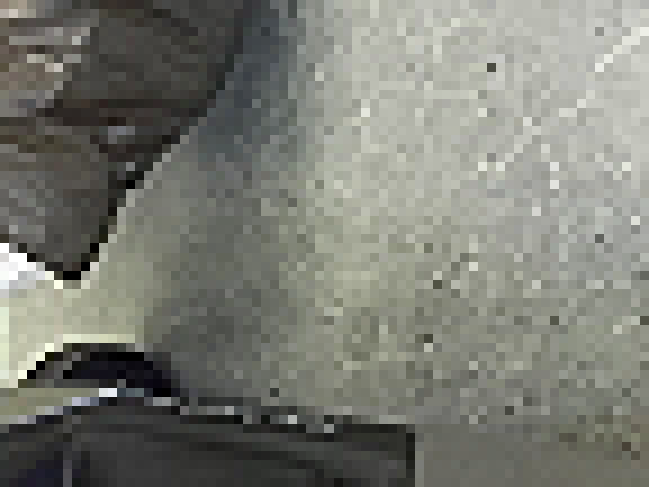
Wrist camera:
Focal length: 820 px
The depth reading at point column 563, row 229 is 49.2cm.
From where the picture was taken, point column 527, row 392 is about 51.5cm away.
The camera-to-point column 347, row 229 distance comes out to 60.2cm.
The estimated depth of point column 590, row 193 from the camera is 47.9cm.
